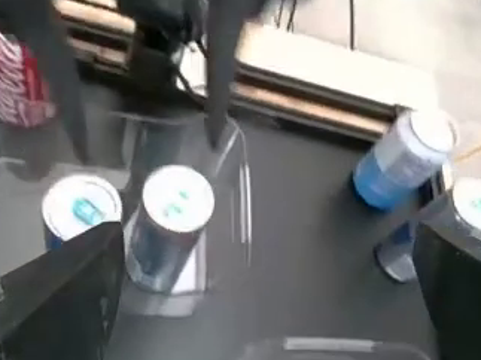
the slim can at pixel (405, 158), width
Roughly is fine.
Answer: 0.06 metres
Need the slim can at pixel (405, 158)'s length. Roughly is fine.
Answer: 0.13 metres
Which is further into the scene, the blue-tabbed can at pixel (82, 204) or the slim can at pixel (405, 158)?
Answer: the slim can
